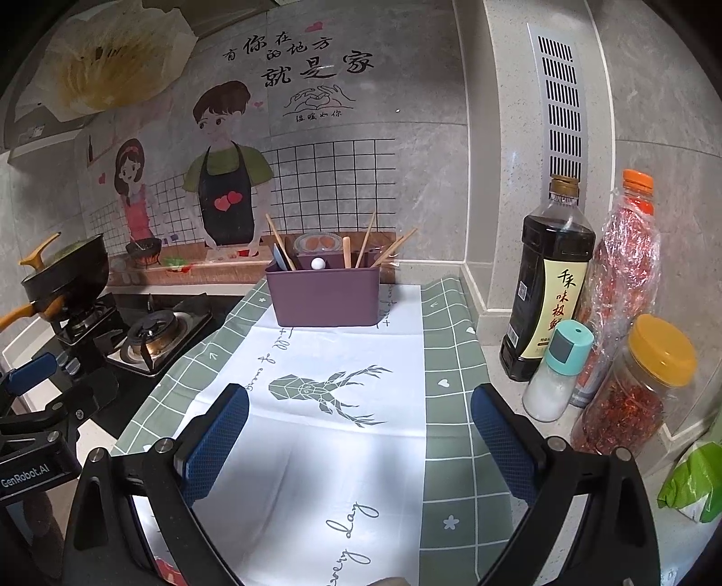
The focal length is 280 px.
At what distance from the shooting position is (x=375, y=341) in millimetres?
433

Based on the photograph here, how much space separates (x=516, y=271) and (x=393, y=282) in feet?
0.94

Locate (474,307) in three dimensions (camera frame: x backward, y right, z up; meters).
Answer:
(-0.412, 0.181, -0.002)

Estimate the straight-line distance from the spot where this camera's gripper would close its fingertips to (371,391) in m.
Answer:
0.22

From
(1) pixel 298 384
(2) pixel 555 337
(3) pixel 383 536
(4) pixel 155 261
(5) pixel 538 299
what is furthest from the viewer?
(4) pixel 155 261

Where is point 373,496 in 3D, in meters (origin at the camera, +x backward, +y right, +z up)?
(-0.215, 0.013, -0.177)

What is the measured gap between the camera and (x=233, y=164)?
0.53 m

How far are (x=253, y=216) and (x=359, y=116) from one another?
12.69 inches

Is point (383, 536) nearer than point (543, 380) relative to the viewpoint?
Yes

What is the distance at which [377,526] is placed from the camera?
0.19 m

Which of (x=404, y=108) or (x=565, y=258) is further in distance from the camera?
(x=404, y=108)

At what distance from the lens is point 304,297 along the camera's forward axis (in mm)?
447

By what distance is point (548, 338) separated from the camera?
0.938 ft

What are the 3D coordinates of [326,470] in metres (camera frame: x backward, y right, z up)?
(-0.242, -0.033, -0.164)

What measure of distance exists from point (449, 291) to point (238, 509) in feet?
1.56

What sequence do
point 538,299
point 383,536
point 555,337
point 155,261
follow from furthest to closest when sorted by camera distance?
point 155,261 → point 538,299 → point 555,337 → point 383,536

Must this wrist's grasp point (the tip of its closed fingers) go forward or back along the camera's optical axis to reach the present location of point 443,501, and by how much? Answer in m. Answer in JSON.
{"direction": "forward", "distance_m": 0.070}

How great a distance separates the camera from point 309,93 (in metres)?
0.43

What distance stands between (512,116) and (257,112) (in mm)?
493

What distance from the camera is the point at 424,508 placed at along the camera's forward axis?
0.20 metres

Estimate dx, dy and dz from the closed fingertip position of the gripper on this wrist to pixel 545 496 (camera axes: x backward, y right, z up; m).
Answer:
(0.085, 0.044, -0.010)

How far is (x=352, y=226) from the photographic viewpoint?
22.16 inches

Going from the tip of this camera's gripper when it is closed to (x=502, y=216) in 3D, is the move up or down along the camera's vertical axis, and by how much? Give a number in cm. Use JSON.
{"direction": "up", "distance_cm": 15.6}

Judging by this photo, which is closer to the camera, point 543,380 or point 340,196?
point 543,380

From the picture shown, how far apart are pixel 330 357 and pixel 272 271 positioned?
0.18 metres

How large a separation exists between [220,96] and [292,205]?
338 millimetres

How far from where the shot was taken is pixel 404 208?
0.53 metres
